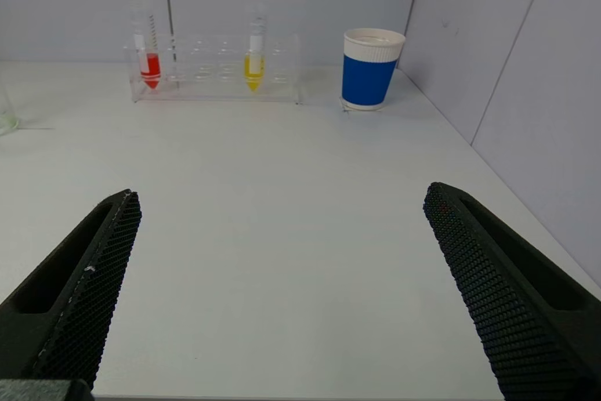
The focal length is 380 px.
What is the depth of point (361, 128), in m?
0.475
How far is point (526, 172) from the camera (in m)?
0.355
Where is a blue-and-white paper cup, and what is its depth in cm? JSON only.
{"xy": [373, 45], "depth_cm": 45.6}
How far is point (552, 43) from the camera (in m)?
0.324
